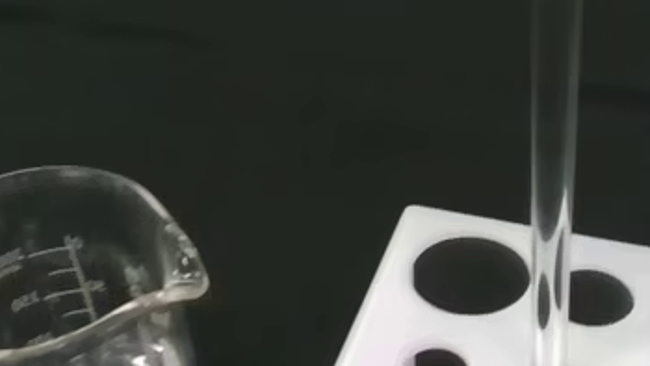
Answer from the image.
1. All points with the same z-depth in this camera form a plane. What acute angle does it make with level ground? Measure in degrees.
50°.
